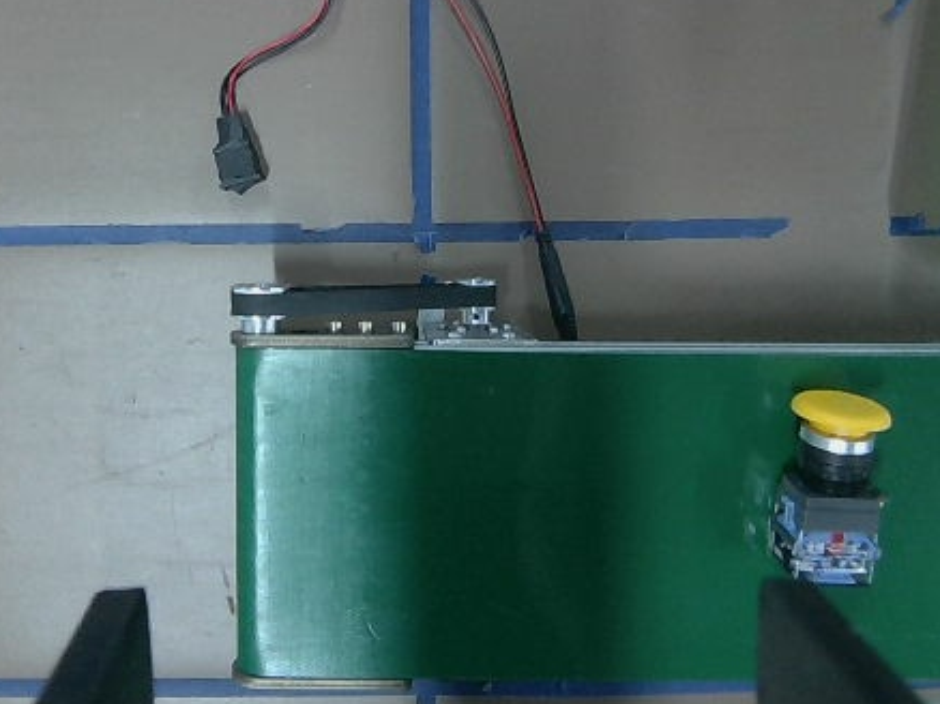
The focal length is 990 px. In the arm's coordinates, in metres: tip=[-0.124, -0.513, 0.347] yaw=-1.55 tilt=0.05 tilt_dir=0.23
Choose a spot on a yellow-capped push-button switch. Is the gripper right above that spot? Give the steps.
Yellow-capped push-button switch: at (838, 415)
Where the gripper would land: (403, 339)
Error right in the picture ≈ 0.185 m
Error up in the picture ≈ -0.032 m
Picture right, in the arm's axes = (cos(yaw), sin(yaw)) = (cos(-1.55), sin(-1.55)) = (0.021, -1.000)
Picture up, in the arm's axes = (-sin(yaw), cos(yaw)) = (1.000, 0.021)
Move = error right * picture right + error up * picture up = 0.185 * (0.021, -1.000) + (-0.032) * (1.000, 0.021) = (-0.028, -0.186) m
New position = tip + move = (-0.124, -0.513) + (-0.028, -0.186) = (-0.152, -0.699) m
Length of the move = sqrt((-0.028)^2 + (-0.186)^2) = 0.188 m
Lined up (within 0.02 m)? 0.188 >= 0.02, so no
